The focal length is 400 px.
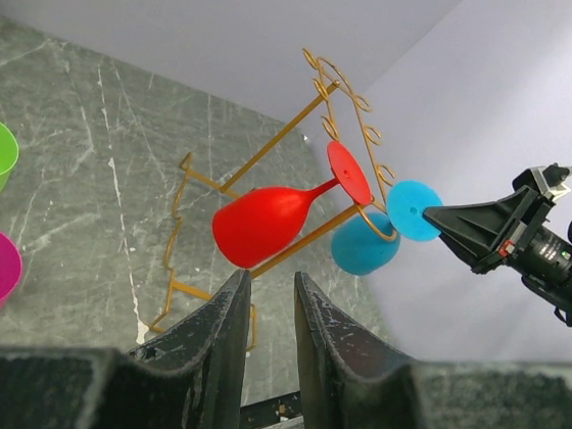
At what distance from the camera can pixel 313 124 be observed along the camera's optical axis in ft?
3.939

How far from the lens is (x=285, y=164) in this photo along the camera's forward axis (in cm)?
103.9

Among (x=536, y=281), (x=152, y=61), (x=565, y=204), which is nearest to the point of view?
(x=536, y=281)

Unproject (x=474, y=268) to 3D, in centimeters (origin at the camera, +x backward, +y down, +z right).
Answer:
(-46.4, 6.2, 21.8)

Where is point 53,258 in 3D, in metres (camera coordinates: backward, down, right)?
(-0.510, 0.058, -0.304)

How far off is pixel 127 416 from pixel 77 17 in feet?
2.852

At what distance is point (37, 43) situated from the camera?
0.697 m

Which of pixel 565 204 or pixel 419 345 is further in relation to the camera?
pixel 419 345

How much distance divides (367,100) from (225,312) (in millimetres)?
1095

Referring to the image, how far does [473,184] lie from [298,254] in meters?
0.414

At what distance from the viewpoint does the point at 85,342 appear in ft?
1.574

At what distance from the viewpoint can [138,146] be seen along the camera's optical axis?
72.4 cm

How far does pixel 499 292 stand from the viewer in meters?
0.821

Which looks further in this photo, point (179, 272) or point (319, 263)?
point (319, 263)

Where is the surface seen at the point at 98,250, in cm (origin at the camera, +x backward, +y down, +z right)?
(-56.0, 5.2, -26.7)

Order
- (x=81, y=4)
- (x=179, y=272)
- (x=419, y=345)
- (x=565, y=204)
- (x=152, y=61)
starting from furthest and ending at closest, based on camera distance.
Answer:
(x=419, y=345)
(x=152, y=61)
(x=565, y=204)
(x=81, y=4)
(x=179, y=272)

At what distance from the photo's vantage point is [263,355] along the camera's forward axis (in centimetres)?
65.1

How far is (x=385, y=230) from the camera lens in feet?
1.687

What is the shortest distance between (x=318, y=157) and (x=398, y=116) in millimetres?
269

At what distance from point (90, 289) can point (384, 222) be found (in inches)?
15.65

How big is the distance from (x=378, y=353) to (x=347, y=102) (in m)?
1.134

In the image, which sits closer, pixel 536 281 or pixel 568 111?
pixel 536 281

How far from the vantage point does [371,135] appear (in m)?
1.090
